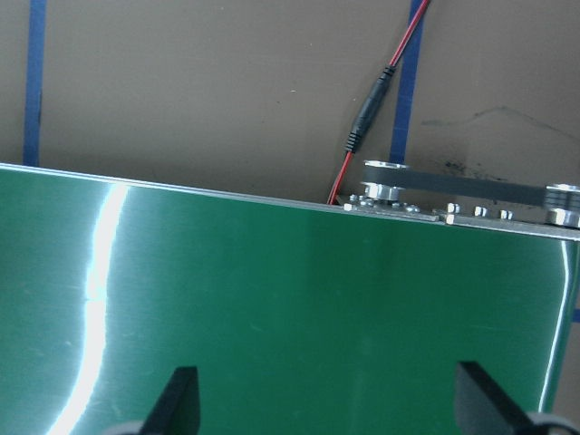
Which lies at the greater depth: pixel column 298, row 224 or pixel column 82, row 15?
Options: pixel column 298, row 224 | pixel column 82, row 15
pixel column 82, row 15
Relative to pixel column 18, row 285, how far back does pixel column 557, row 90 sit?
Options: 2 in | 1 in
2 in
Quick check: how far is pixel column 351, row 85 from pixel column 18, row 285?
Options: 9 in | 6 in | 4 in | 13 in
9 in
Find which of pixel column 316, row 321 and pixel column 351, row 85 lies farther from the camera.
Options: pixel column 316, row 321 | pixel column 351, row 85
pixel column 351, row 85
